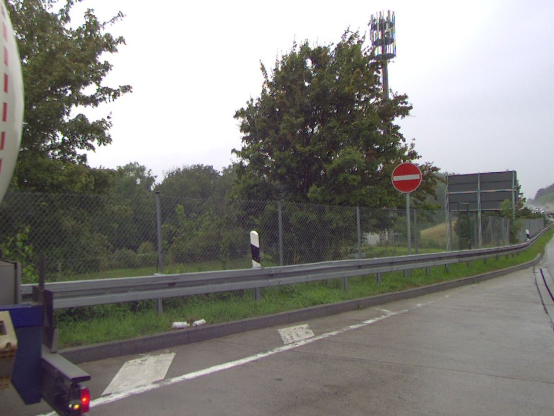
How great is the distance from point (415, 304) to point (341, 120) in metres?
10.7

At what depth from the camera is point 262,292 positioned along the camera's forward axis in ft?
29.4

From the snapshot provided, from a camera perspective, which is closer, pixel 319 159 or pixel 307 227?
pixel 319 159

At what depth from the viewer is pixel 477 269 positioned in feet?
50.0

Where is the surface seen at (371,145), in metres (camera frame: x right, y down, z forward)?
(3.75, -2.43, 20.84)

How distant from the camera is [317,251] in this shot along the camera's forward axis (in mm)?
19369

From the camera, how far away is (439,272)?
44.4 feet

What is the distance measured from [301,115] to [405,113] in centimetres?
458

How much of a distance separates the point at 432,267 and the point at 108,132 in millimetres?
9266

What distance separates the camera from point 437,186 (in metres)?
21.2

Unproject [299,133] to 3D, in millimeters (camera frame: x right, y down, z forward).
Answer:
(902, -3054, 21421)

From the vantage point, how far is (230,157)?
20.3 meters

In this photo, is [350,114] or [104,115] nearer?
[104,115]

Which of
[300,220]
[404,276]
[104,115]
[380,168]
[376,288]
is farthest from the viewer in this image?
[380,168]

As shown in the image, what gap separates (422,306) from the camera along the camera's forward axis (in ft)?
31.2

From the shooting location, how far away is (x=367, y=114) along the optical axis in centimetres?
1874

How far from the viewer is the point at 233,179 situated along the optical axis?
20.8 meters

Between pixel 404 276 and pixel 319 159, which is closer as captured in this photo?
pixel 404 276

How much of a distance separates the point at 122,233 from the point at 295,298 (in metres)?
68.0

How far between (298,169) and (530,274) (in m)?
7.95

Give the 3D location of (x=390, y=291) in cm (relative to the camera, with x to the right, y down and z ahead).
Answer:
(221, 160, 1023)

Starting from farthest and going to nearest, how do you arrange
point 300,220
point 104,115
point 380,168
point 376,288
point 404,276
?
point 380,168, point 300,220, point 104,115, point 404,276, point 376,288

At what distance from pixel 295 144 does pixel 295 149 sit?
0.56 ft
